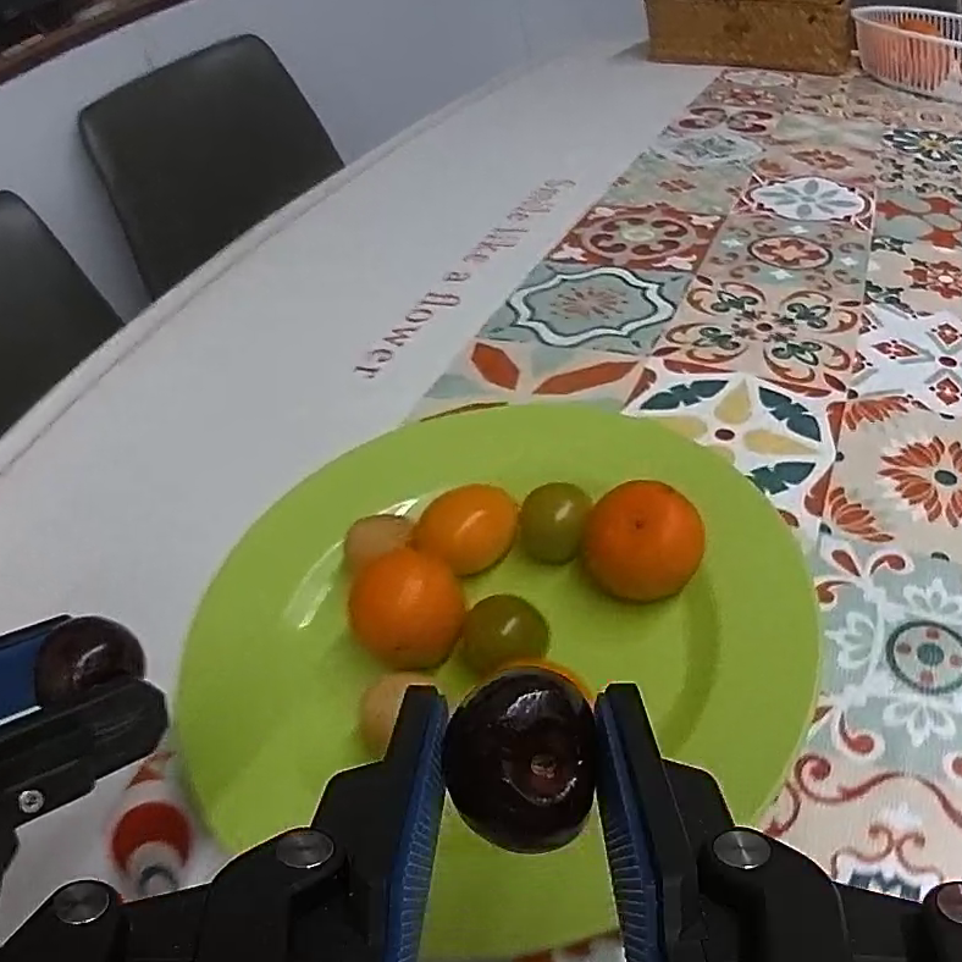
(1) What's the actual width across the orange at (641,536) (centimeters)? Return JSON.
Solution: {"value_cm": 3.9}
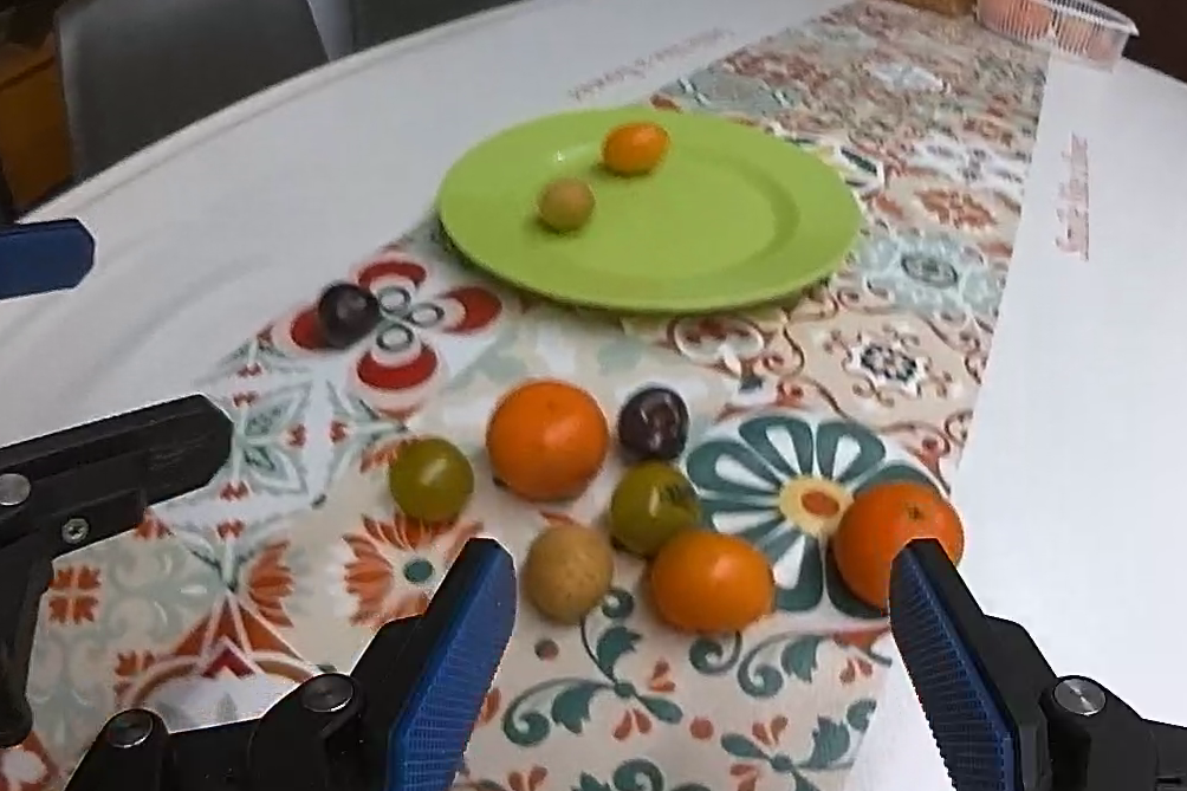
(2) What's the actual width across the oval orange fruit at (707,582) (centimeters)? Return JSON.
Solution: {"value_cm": 3.5}
